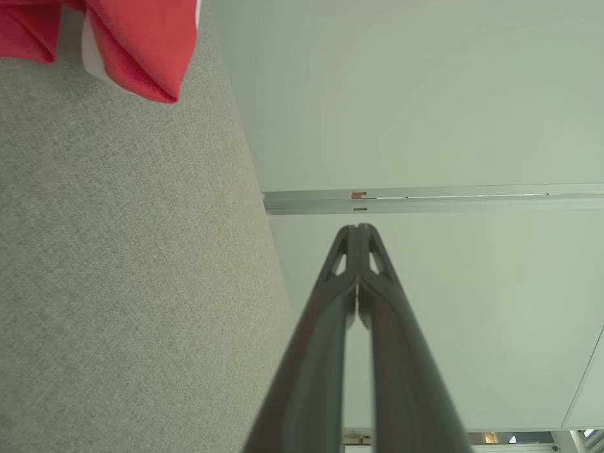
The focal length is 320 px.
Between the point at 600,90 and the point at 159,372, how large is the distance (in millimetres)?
818

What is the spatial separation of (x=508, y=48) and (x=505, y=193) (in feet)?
1.040

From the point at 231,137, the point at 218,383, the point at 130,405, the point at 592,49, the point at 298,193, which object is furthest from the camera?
the point at 298,193

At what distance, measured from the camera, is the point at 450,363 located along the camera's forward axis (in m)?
1.016

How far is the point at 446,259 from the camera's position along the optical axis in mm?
824

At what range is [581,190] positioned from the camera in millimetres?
630

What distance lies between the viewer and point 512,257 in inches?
30.30

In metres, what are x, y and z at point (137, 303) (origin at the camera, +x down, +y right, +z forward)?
(0.049, -0.103, 0.214)

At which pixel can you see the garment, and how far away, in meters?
(140,46), 0.134 meters

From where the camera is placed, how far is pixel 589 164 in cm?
59.4

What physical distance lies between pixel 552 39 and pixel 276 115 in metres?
0.553

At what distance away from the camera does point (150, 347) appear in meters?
0.225

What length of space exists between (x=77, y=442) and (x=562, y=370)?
4.209ft

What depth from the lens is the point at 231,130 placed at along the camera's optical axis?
35.1 cm

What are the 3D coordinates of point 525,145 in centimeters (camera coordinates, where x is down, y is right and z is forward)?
(-17.5, 48.0, 60.7)

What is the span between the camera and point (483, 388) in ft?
3.415

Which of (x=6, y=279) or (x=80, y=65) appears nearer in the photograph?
(x=6, y=279)
